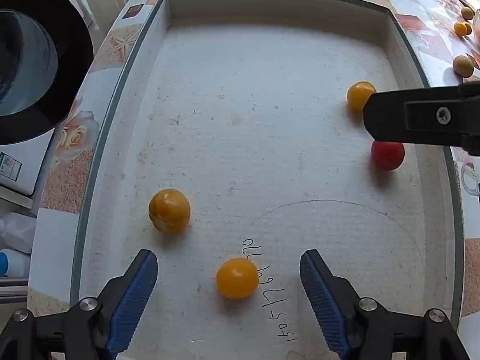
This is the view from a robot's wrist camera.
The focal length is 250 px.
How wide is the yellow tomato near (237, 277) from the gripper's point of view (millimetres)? 22 millimetres.
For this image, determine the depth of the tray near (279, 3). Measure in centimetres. 17.9 centimetres.
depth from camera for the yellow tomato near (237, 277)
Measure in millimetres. 116 millimetres.
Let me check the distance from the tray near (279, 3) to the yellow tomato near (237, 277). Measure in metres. 0.220 metres.
